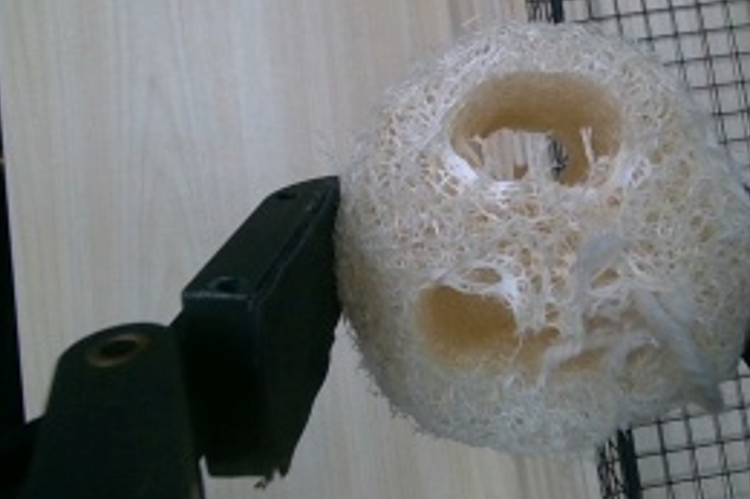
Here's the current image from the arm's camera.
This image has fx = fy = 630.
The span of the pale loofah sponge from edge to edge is 6 cm.
